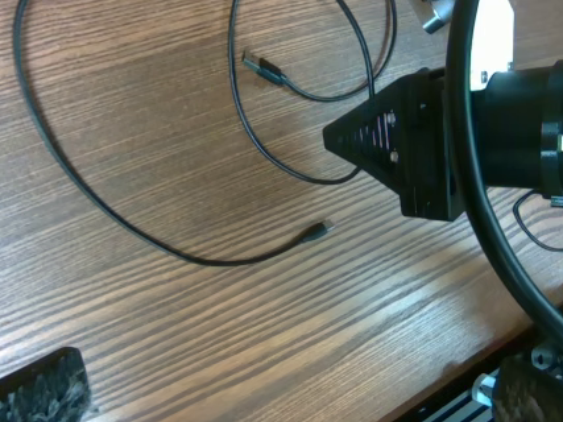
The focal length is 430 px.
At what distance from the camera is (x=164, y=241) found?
0.295m

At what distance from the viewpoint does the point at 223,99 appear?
0.302m

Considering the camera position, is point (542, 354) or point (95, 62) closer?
point (95, 62)

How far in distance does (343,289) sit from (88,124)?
0.222 meters

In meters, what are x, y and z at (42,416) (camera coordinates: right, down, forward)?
(-0.045, 0.039, 0.081)

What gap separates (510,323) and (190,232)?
337 mm

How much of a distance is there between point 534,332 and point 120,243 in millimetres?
406

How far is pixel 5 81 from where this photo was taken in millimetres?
256

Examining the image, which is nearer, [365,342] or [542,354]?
[365,342]

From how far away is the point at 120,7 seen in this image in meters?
0.275

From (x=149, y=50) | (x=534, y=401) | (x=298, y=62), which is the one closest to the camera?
(x=534, y=401)

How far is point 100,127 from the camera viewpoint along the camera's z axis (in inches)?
10.87

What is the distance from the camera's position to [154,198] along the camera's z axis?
29.1 centimetres

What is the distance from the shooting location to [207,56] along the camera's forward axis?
0.971 feet

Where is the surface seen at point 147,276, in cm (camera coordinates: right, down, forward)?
(-9.1, 4.4, 29.3)

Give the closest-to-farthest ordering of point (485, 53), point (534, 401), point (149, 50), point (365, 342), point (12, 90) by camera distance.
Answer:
1. point (534, 401)
2. point (485, 53)
3. point (12, 90)
4. point (149, 50)
5. point (365, 342)

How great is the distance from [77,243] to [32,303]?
46 millimetres

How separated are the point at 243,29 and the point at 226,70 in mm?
32

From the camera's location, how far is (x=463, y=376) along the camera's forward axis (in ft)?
1.319

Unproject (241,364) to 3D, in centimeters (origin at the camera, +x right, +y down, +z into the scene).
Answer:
(-3.0, 11.7, 32.2)

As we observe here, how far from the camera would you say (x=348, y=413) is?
0.361 meters

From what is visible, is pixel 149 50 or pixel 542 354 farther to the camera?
pixel 542 354

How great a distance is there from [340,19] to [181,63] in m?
0.129
